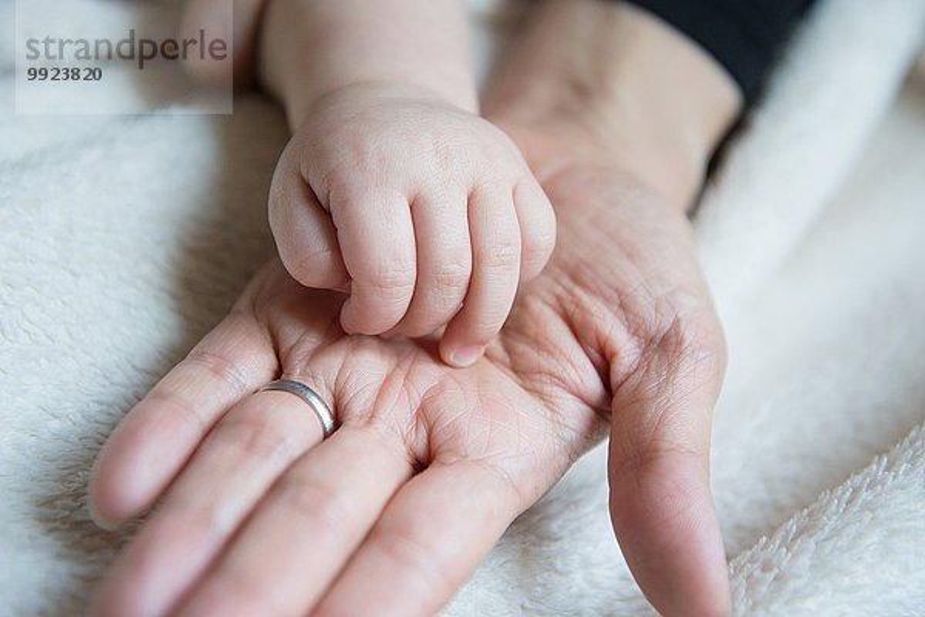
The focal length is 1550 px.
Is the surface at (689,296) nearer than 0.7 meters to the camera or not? Yes
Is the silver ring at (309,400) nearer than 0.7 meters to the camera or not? Yes
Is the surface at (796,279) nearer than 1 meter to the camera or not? Yes
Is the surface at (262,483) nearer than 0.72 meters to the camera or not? Yes
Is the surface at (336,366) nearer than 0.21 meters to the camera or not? No
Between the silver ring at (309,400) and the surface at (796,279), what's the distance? 7.8 inches
